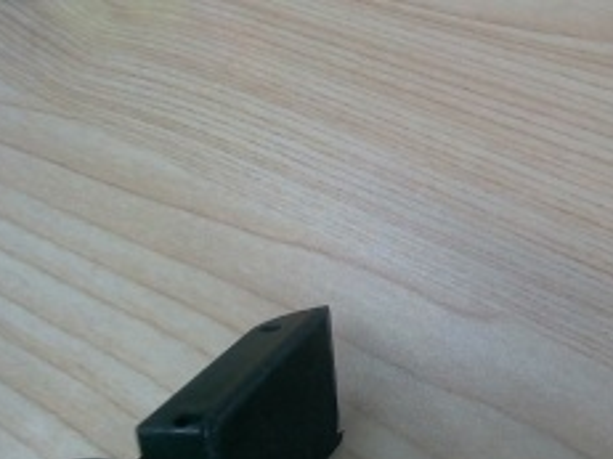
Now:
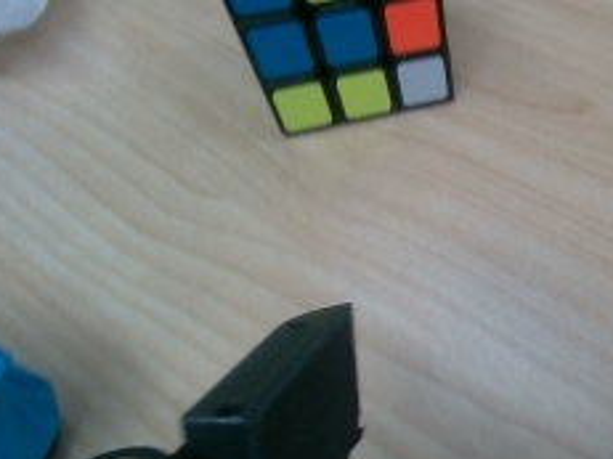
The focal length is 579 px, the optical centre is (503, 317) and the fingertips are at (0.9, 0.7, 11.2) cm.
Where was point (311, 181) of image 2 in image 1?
[64, 38]
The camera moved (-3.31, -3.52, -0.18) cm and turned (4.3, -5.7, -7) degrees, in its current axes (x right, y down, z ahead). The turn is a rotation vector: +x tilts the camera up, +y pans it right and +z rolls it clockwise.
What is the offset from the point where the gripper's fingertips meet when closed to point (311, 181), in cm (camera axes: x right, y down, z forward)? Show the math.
In image 1: (64, 38)
Lens distortion: small
Corrected for the turn = (64, 38) rotated by (-4.3, 5.7, 7) degrees = (191, 62)
Disparity in x = 191 - 311 = -120 px
Pixels from centre = 191 - 503 = -312 px
Depth = (focal length * move right - pixels from centre * move ahead) / disparity = (579 * (-3.31) - (-312) * (-0.18)) / (-120) = (-1916.49 - 56.16) / (-120) = -1972.65 / (-120) = 16.4 cm
Right of the camera = (x - centre x) * depth / focal length = (311 - 503) * 16.4 / 579 = -5.4 cm
Down from the camera = (y - centre y) * depth / focal length = (181 - 317) * 16.4 / 579 = -3.9 cm
From the fingertips = (right, down, depth) - fingertips = (-5.4, -3.9, 16.4) - (0.9, 0.7, 11.2) = (-6.3, -4.6, 5.2) cm
Between the fingers? no
